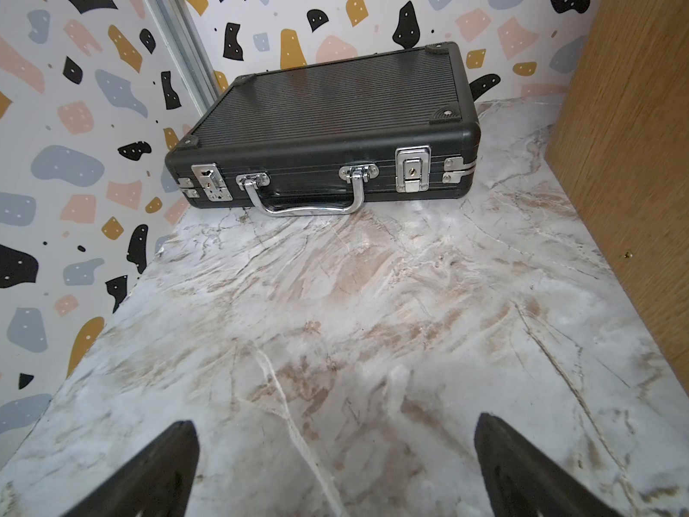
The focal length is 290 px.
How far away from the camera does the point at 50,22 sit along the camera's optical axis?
27.0cm

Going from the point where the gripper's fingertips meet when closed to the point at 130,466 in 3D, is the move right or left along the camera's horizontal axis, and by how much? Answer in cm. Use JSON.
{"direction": "left", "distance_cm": 5.2}

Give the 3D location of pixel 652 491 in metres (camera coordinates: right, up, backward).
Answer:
(0.139, -0.098, -0.131)

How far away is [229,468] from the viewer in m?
0.162

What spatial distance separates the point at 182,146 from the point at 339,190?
0.170m

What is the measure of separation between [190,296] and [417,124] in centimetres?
24.2

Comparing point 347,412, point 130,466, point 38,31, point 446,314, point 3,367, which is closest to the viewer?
point 130,466

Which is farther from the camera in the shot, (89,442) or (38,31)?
(38,31)

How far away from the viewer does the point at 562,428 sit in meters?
0.151

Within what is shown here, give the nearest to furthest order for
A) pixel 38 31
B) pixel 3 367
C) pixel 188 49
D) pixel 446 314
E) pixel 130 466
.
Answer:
pixel 130 466
pixel 446 314
pixel 3 367
pixel 38 31
pixel 188 49

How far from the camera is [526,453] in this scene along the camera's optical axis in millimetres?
73

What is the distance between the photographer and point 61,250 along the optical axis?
28.3cm

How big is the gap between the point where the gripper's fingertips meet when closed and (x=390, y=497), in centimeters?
8.1

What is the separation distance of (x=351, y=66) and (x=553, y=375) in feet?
1.206

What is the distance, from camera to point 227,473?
6.33 inches

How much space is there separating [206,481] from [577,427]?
20.3 cm

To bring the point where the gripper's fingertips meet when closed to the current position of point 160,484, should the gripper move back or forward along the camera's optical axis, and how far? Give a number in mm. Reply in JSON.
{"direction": "back", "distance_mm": 19}

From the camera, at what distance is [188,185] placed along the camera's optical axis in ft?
1.017

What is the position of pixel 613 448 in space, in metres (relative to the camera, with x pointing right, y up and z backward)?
(0.132, -0.087, -0.143)

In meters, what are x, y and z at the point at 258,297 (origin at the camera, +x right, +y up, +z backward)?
(-0.074, -0.031, -0.243)

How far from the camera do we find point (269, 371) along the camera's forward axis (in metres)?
0.198

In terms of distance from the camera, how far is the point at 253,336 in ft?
0.718

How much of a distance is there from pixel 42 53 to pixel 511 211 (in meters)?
0.443

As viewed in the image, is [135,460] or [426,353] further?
[426,353]

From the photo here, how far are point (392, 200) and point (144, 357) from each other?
24.7cm

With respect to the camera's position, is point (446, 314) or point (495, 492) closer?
point (495, 492)

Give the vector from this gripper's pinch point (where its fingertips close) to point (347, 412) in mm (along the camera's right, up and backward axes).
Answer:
(4, -33, -79)
